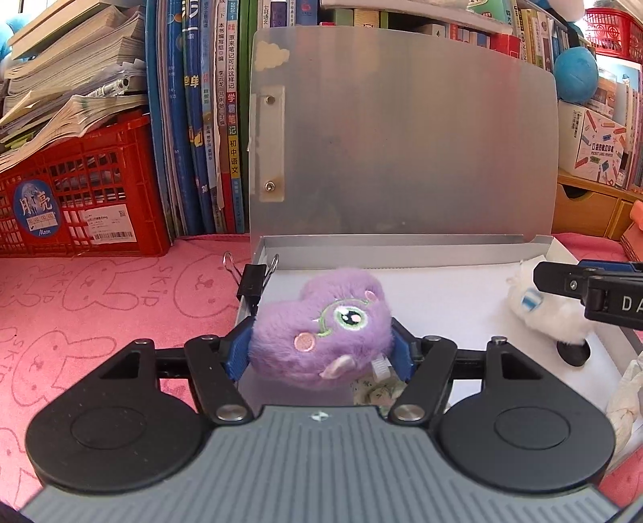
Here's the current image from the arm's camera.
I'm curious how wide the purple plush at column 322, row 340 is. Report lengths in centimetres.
I'd put it at 6.6 cm.
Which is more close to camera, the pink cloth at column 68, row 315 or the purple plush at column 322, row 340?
That would be the purple plush.
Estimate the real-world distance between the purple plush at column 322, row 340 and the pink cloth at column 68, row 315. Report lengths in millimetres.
I'd say 237 mm.
